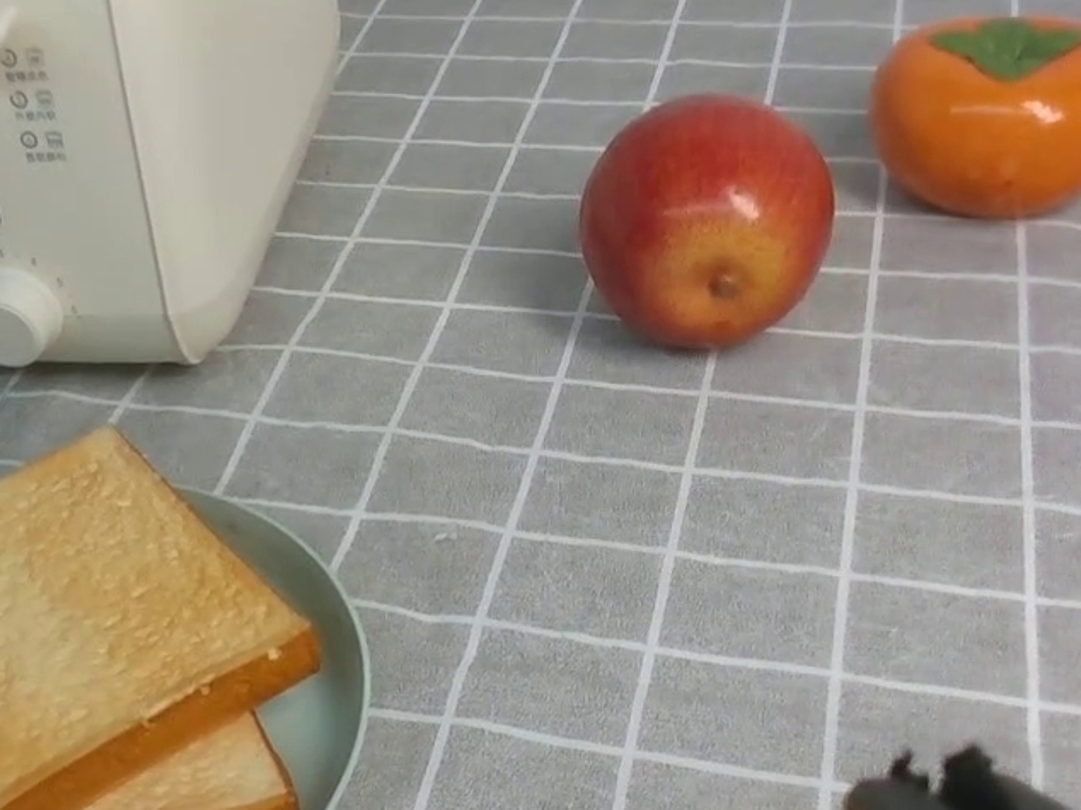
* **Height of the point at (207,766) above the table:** 18 millimetres
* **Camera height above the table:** 317 millimetres
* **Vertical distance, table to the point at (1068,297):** 0 millimetres
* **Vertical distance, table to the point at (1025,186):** 21 millimetres
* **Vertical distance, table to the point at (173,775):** 18 millimetres
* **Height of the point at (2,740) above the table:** 31 millimetres
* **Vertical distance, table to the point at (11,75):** 123 millimetres
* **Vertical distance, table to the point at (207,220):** 65 millimetres
